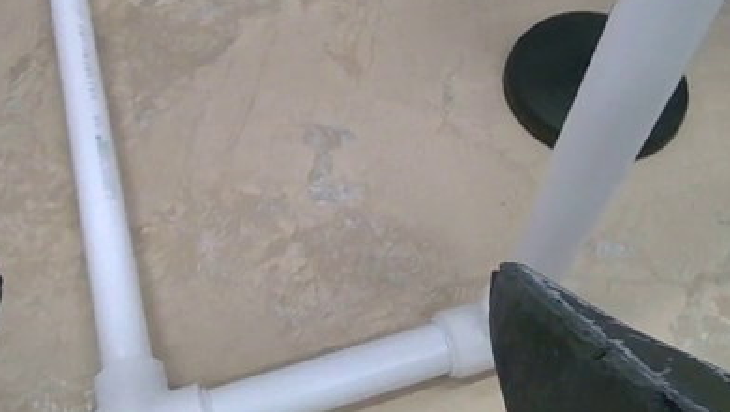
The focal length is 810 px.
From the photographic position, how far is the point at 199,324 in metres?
0.42

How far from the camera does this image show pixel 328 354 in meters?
0.42

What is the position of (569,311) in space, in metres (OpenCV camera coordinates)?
(0.028, 0.015, 0.117)

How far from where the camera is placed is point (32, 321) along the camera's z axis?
0.42 meters

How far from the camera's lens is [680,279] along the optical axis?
0.45 metres

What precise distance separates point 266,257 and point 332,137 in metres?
0.09

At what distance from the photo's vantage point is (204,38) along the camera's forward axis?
52.3cm

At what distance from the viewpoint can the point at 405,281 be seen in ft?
1.46

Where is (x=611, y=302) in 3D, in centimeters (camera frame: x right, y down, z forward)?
(12.9, 5.0, 44.5)

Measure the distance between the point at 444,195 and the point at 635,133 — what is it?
0.709 feet

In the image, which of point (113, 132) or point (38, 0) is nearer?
point (113, 132)

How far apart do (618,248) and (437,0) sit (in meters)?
0.21

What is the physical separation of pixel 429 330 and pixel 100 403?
161 mm

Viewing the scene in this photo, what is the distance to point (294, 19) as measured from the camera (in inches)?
21.09

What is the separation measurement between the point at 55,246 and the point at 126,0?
0.19 meters

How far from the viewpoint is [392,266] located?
449 millimetres

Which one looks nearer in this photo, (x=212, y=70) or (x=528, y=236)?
(x=528, y=236)

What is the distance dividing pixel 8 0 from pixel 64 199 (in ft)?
0.57

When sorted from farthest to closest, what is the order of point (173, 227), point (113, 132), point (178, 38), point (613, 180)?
point (178, 38) > point (113, 132) > point (173, 227) > point (613, 180)

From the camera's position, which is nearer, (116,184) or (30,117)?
(116,184)

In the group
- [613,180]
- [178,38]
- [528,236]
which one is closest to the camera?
[613,180]

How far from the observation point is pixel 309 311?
432 mm

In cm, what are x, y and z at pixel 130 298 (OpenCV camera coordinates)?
(-11.9, 4.7, 40.2)
